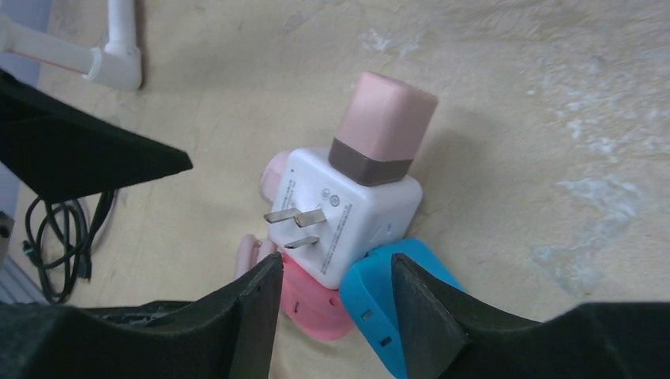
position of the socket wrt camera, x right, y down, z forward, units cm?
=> 0.3, 0.8, 15.2
